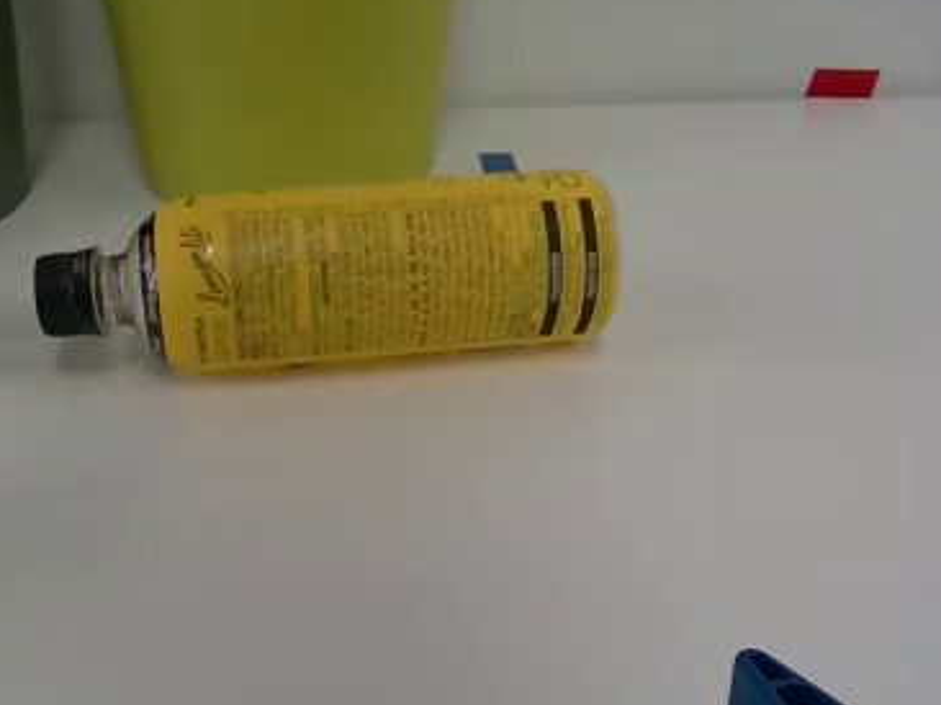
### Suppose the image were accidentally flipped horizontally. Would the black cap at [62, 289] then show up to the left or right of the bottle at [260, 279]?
right

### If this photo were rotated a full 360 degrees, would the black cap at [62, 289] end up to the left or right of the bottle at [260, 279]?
left

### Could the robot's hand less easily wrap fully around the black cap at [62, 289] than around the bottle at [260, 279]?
no

